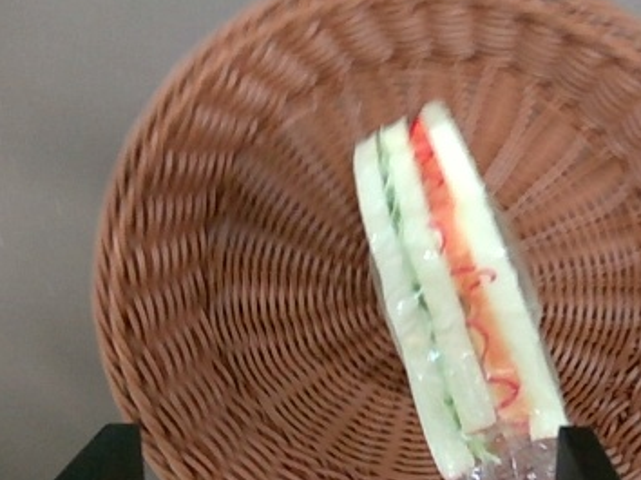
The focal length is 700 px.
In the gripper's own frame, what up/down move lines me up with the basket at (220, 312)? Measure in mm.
Down by 28 mm.

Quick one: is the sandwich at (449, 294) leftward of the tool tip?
No.

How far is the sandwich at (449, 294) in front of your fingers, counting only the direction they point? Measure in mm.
94 mm.

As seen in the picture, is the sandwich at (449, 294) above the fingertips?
Yes.

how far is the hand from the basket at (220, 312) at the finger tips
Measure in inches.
8.0 in.

